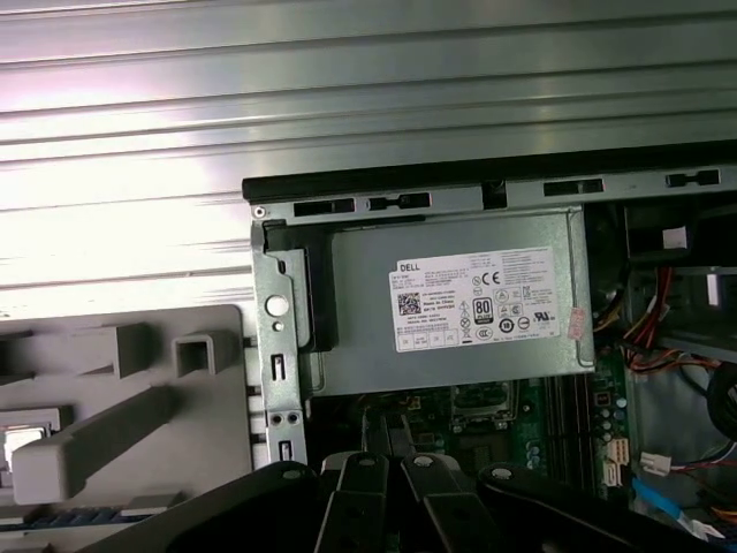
Operator: The spot at (384, 439): more than 6 cm from the lens or not?
(A) Yes
(B) No
Robot: A
Operator: Which is closer to where the photo was taken from, the spot at (185, 442) or the grey fixture near (128, 403)?
(A) the grey fixture near (128, 403)
(B) the spot at (185, 442)
Robot: A
Operator: What is the depth value of the spot at (666, 137)?
(A) 36.2 cm
(B) 65.6 cm
Robot: A
Operator: Please determine whether the spot at (382, 355) is closer to the camera than the spot at (443, 512).
(A) Yes
(B) No
Robot: B
Operator: Quick check: how far is the grey fixture near (128, 403) from the spot at (384, 439)?
(A) 16.7 cm
(B) 11.5 cm
(C) 24.4 cm
(D) 7.9 cm
Robot: C
Operator: Estimate the distance from the camera to the spot at (678, 313).
(A) 141.0 cm
(B) 71.0 cm
(C) 35.8 cm
(D) 18.0 cm
Robot: C
Operator: I'd like the distance from the camera to the spot at (735, 115).
(A) 66.8 cm
(B) 19.5 cm
(C) 36.1 cm
Robot: C
